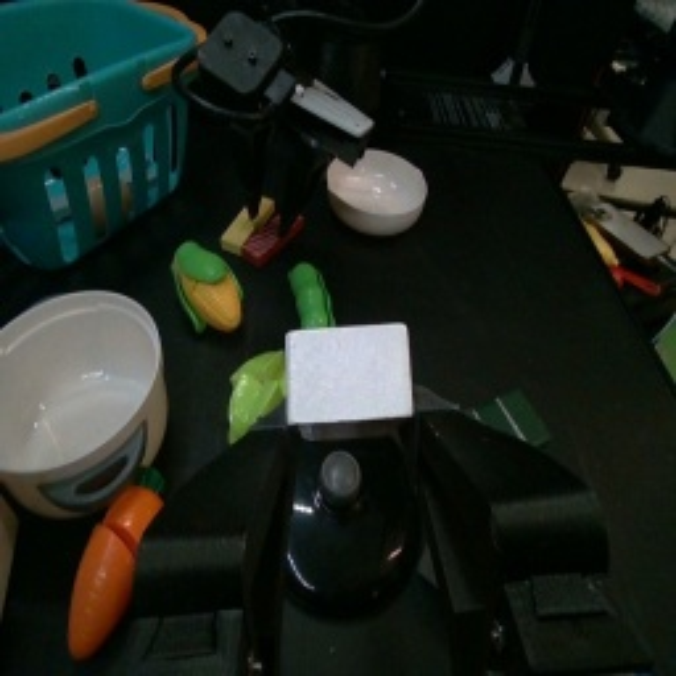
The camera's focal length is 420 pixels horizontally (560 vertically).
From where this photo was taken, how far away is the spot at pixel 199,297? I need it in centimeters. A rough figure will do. 34 centimeters
